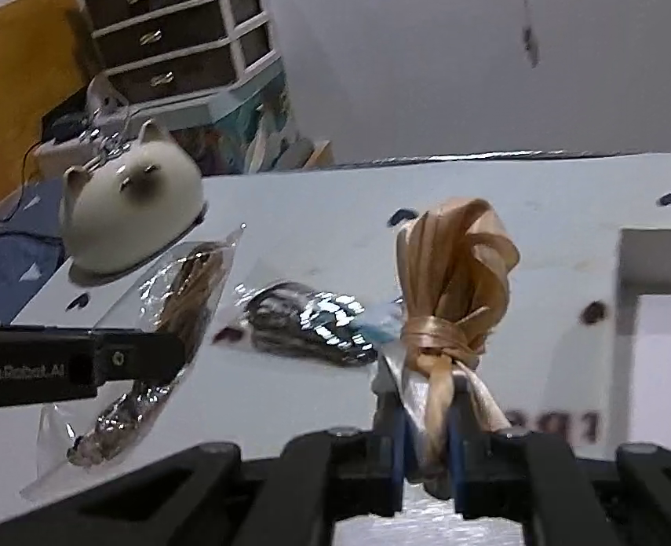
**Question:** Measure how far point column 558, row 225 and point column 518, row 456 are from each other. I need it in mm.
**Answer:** 441 mm

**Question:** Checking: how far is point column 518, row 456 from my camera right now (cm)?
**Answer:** 9.0 cm

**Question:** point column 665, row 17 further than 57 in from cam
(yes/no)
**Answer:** no

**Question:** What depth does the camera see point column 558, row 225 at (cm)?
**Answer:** 49.2 cm

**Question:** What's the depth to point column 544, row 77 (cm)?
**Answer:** 111.3 cm

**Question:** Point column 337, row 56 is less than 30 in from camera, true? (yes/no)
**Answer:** no

